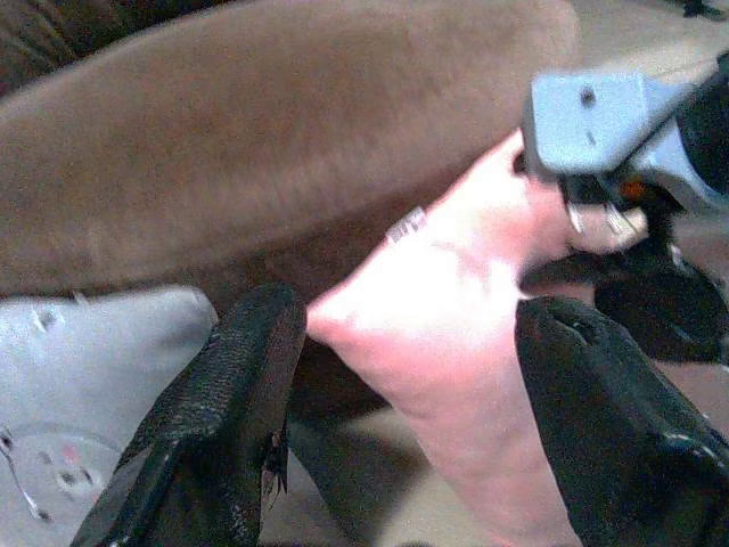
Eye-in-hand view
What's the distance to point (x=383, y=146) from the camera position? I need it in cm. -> 32.5
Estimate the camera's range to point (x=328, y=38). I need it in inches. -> 15.7
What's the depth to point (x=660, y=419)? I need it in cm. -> 6.0
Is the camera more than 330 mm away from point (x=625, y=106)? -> no
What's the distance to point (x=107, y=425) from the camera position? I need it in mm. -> 251
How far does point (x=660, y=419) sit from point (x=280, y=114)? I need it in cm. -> 33.0
